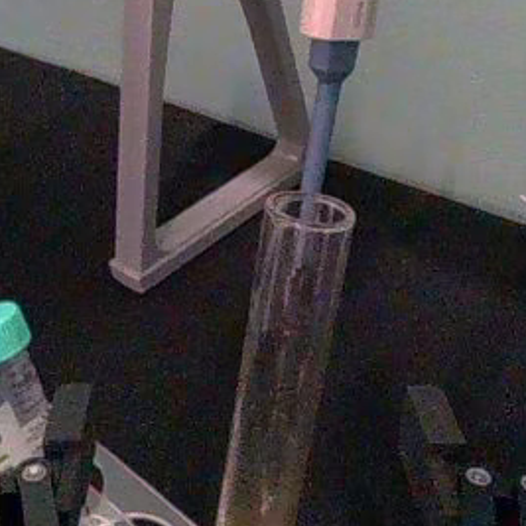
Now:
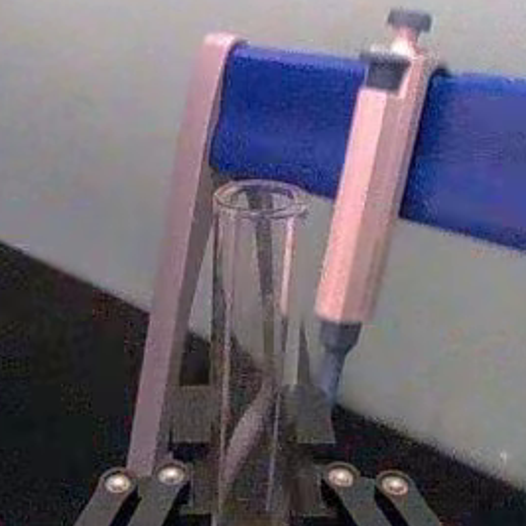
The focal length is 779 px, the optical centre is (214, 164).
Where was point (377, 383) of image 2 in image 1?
[384, 136]
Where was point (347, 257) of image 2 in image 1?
out of view
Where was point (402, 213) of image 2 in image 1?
out of view
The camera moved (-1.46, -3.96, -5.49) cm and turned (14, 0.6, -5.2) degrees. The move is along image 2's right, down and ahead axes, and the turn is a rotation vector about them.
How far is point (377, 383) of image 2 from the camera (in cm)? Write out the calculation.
In image 1: (384, 136)
Lens distortion: small
Corrected for the turn = (384, 136) rotated by (-14, -0.6, 5.2) degrees = (372, 344)
Parallax in y = 344 - 383 = -39 px
Pixels from centre = 344 - 164 = 180 px
Depth = (focal length * move down - pixels from centre * move ahead) / parallax = (779 * (-3.96) - 180 * (-5.49)) / (-39) = (-3084.84 - (-988.2)) / (-39) = -2096.64 / (-39) = 53.8 cm
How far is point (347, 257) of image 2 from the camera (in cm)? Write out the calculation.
In image 1: out of view, so can't triangulate
Estimated depth: about 33.0 cm
